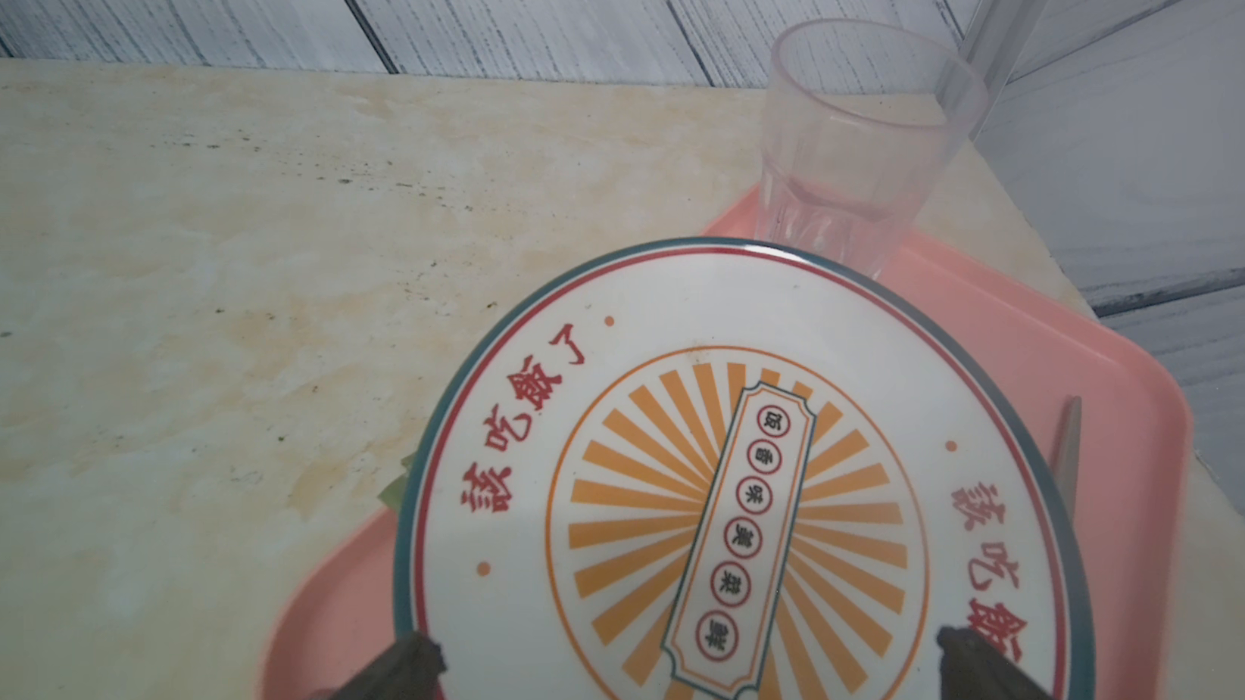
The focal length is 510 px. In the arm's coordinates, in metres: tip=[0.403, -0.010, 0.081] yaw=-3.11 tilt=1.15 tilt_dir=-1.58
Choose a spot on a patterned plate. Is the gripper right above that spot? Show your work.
Patterned plate: pixel (729, 480)
Going straight down, the gripper lands at: (676, 687)
Offset right in the picture ≈ 0.017 m
Offset up in the picture ≈ 0.055 m
Picture right, in the arm's axes = (cos(yaw), sin(yaw)) = (cos(-3.11), sin(-3.11)) = (-1.000, -0.032)
Picture up, in the arm's axes = (-sin(yaw), cos(yaw)) = (0.032, -1.000)
Move = offset right × picture right + offset up × picture up = 0.017 × (-1.000, -0.032) + 0.055 × (0.032, -1.000) = (-0.015, -0.056) m
Goal = tip + move = (0.403, -0.010) + (-0.015, -0.056) = (0.388, -0.066) m
Distance to move = √((-0.015)² + (-0.056)²) = 0.058 m
Lined up (within 0.02 m)? 0.058 ≥ 0.02, so no
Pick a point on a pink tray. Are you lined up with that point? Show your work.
Pink tray: pixel (1047, 353)
Going straight down, the gripper lands at: (676, 687)
Offset right in the picture ≈ 0.174 m
Offset up in the picture ≈ 0.132 m
Picture right, in the arm's axes = (cos(yaw), sin(yaw)) = (cos(-3.11), sin(-3.11)) = (-1.000, -0.032)
Picture up, in the arm's axes = (-sin(yaw), cos(yaw)) = (0.032, -1.000)
Move = offset right × picture right + offset up × picture up = 0.174 × (-1.000, -0.032) + 0.132 × (0.032, -1.000) = (-0.170, -0.138) m
Goal = tip + move = (0.403, -0.010) + (-0.170, -0.138) = (0.233, -0.148) m
Distance to move = √((-0.170)² + (-0.138)²) = 0.219 m
Lined up (within 0.02 m)? 0.219 ≥ 0.02, so no
